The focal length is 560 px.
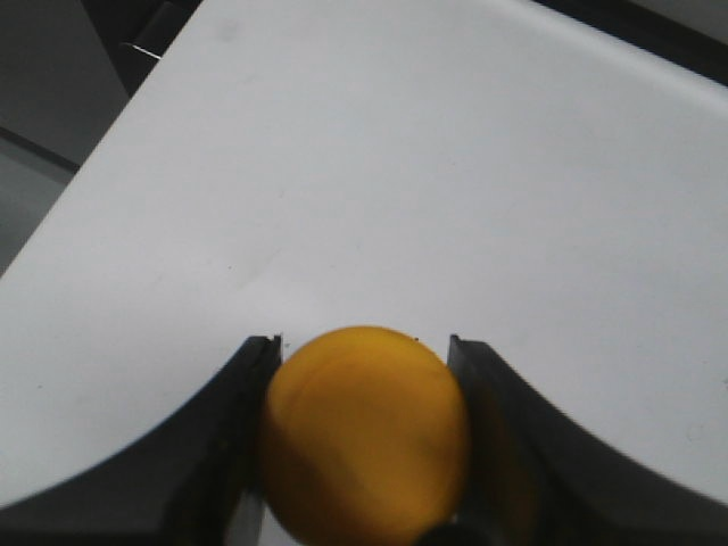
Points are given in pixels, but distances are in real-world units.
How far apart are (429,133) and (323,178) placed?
45mm

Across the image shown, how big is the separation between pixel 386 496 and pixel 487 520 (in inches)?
0.69

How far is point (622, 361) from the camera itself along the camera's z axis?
7.47 inches

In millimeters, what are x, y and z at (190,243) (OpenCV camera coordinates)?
(-59, -1, 189)

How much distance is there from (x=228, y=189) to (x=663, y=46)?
0.189m

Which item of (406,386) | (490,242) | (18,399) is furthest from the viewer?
(490,242)

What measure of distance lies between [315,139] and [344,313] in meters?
0.066

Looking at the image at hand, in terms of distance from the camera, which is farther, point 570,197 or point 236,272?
point 570,197

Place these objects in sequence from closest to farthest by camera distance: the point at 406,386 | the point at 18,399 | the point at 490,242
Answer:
the point at 406,386
the point at 18,399
the point at 490,242

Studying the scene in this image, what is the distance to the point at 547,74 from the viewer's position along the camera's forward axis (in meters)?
0.226

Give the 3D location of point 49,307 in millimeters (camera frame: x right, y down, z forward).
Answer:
(-100, 19, 178)

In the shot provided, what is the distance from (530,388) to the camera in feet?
0.322

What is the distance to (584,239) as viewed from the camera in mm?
204

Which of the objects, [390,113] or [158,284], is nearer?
[158,284]

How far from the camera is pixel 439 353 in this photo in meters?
0.185

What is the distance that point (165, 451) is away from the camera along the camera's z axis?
0.075 m

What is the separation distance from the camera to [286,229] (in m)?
0.194

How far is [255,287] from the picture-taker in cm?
18.6

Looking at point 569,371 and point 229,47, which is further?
point 229,47

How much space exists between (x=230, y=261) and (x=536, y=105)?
0.434 feet

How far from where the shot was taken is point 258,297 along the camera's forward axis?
185mm

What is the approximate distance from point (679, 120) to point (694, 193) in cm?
3.2

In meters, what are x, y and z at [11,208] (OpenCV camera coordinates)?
(-0.588, -0.065, 0.938)
